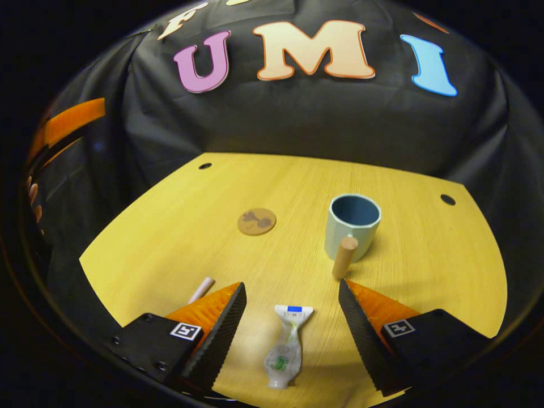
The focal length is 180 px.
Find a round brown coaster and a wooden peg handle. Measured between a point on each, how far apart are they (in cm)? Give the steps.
Round brown coaster: at (256, 221), depth ≈ 37.4 cm
Wooden peg handle: at (349, 242), depth ≈ 19.8 cm
Difference in the image plane ≈ 14.3 cm
Depth difference = 37.4 − 19.8 = 17.6 cm
Total distance = √(difference in the image plane² + depth difference²) = √(14.3² + 17.6²) = 22.7 cm
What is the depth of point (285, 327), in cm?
19.1
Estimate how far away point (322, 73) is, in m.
0.403
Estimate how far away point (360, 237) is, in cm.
23.3
